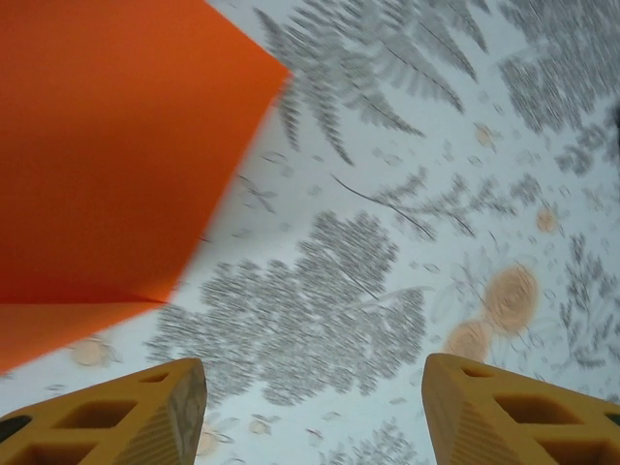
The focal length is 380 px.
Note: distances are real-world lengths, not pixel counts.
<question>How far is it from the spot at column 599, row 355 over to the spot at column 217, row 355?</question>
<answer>24.3 cm</answer>
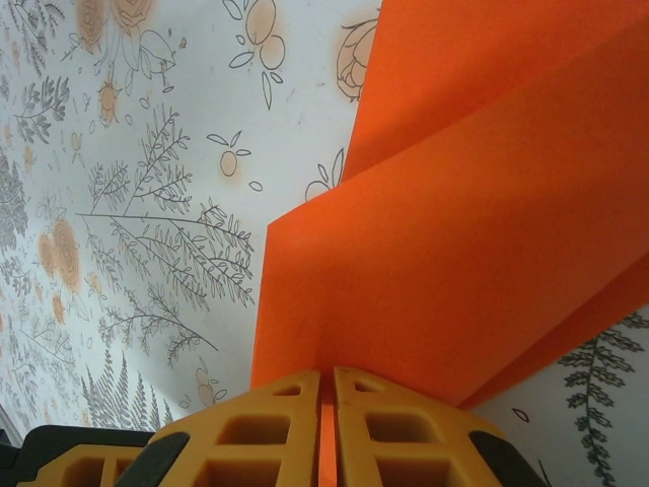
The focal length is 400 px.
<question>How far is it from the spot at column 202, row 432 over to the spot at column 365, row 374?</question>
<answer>3.6 cm</answer>
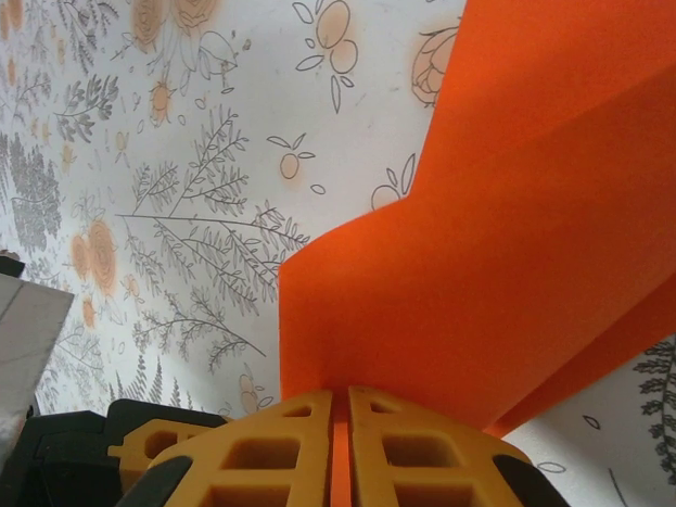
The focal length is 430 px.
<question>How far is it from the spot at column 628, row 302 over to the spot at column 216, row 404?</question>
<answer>16.4 cm</answer>
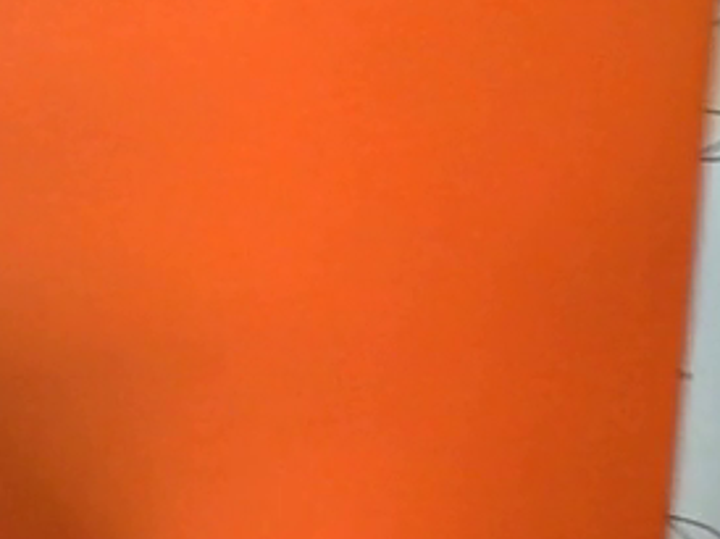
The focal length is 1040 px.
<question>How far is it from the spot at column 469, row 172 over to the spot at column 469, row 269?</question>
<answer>1.1 cm</answer>
